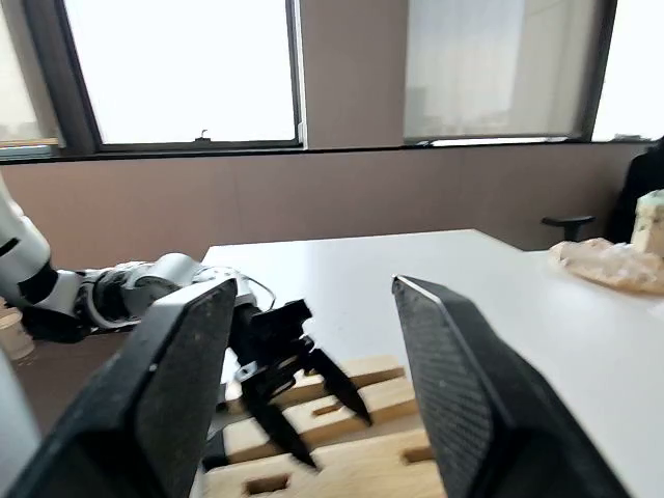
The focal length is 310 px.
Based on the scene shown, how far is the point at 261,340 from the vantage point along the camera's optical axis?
25.5 cm

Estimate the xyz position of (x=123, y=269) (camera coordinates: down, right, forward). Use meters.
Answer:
(0.003, -0.218, 0.344)

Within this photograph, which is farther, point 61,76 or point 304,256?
point 61,76

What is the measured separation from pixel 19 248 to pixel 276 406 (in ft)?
0.978

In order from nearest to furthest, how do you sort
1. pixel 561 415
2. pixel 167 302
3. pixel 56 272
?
1. pixel 561 415
2. pixel 167 302
3. pixel 56 272

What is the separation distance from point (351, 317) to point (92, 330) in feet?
1.124

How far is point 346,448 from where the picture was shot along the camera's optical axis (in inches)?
11.01

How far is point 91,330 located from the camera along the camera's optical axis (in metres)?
0.354

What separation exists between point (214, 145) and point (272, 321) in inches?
50.78

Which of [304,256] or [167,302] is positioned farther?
[304,256]

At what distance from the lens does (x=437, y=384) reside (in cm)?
7.4

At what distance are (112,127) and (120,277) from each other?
50.12 inches

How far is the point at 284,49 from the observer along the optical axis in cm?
125.0

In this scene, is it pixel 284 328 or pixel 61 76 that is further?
pixel 61 76

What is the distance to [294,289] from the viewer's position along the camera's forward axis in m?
0.608

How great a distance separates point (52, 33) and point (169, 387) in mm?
1616

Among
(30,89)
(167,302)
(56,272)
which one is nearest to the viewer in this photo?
(167,302)

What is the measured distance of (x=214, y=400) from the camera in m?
0.088

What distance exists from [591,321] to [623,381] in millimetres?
135

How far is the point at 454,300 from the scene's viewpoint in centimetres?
7.5

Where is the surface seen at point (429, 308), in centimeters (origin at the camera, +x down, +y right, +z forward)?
(1.0, 2.6, 7.8)

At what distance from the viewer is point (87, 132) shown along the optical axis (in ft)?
4.004

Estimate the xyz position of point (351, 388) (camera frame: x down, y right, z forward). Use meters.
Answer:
(0.105, 0.023, 0.272)
